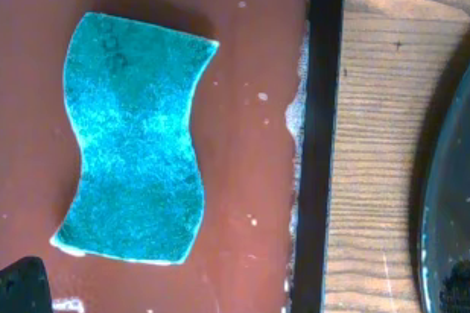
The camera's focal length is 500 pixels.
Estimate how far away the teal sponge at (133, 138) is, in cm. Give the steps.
True size ≈ 11.5 cm
Endpoints: (123, 260), (144, 24)
Size in the image = √((144 - 123)² + (260 - 24)²) = 237 px
Depth = focal length · true size / size in the image = 500 · 11.5 / 237 = 24.3 cm
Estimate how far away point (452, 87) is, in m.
0.307
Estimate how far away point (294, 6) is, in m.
0.280
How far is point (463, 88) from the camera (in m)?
0.288
